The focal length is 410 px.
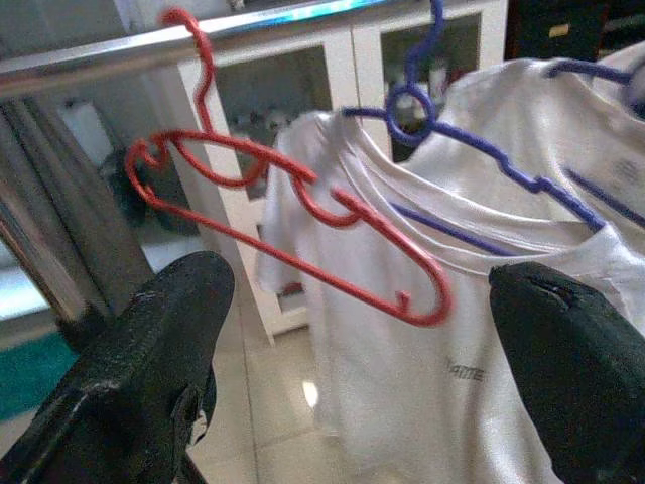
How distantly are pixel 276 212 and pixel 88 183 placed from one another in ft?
2.999

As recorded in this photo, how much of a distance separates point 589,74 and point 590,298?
1.041 feet

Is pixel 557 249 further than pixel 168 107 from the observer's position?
No

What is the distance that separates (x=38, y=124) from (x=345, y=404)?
982 millimetres

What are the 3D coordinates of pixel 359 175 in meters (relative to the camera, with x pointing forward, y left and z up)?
(0.326, -0.028, 0.052)

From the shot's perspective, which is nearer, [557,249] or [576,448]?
[576,448]

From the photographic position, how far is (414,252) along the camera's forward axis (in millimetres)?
280

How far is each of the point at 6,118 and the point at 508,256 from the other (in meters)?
1.127

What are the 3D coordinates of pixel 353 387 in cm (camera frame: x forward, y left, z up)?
(47.8, -3.4, -17.2)

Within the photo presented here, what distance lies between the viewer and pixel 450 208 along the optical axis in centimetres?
29.7

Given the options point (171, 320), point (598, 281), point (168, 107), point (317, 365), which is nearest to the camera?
point (171, 320)

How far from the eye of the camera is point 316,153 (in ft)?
1.094

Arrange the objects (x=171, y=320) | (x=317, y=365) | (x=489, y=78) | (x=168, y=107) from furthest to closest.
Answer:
1. (x=168, y=107)
2. (x=317, y=365)
3. (x=489, y=78)
4. (x=171, y=320)

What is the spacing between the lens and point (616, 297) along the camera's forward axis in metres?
0.243

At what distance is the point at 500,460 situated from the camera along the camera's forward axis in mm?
387

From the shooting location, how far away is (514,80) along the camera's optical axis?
331mm

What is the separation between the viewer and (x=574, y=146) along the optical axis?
12.60 inches

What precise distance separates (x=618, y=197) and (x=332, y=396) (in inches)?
14.38

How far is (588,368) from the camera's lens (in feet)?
0.223

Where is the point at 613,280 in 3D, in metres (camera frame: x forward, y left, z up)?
(0.240, -0.171, -0.024)

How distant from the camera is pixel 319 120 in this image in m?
0.324

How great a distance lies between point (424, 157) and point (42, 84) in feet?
0.853

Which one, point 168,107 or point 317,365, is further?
point 168,107
